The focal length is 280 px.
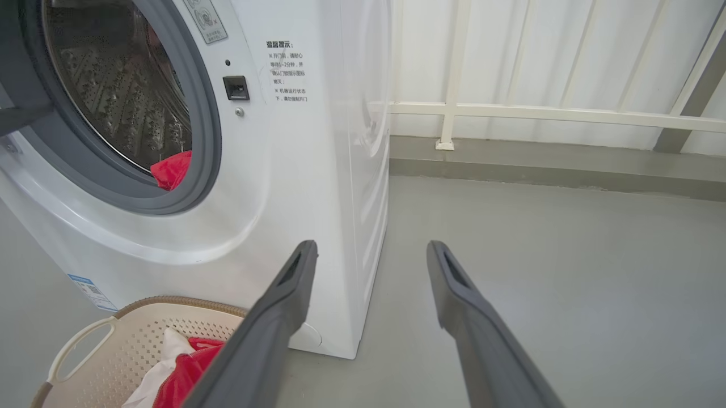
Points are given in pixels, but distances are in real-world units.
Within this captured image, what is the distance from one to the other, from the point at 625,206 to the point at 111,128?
1467 millimetres

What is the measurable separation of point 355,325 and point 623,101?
123.5 centimetres

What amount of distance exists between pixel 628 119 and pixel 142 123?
154.4 centimetres

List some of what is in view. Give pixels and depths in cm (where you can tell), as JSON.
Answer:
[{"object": "clothes", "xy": [173, 170], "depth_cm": 38.9}, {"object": "cream basket", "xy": [136, 334], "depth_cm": 48.8}, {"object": "white railing", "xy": [510, 110], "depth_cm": 106.0}, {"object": "washing machine door", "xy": [14, 107]}]

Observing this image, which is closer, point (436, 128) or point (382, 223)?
point (382, 223)

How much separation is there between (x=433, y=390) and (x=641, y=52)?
1.247 metres

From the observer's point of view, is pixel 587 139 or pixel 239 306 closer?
pixel 239 306

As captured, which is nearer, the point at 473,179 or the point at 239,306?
the point at 239,306

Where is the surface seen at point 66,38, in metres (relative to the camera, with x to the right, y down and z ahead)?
(-0.508, -0.324, 0.447)

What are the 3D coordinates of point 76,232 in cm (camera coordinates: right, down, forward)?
(-47.1, 1.2, 44.5)

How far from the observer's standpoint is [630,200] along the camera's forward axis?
3.091 feet

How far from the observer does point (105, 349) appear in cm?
44.4

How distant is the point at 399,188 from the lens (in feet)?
3.532

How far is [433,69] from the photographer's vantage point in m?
1.092

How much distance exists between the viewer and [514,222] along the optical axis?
2.857ft

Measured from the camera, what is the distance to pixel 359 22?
30.6 cm

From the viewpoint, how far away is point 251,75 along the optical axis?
0.258 m

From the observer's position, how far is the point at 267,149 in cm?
29.6
